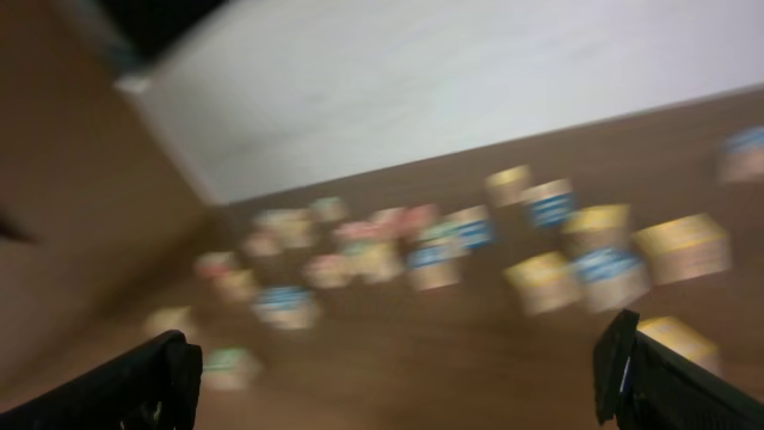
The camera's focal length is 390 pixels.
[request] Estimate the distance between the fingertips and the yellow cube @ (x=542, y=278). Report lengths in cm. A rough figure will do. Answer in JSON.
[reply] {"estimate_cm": 25}
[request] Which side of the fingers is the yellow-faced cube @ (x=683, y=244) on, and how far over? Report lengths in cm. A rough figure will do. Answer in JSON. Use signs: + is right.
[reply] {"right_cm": 21}
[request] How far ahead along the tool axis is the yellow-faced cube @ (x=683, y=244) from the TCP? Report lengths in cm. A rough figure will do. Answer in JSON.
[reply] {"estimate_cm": 17}
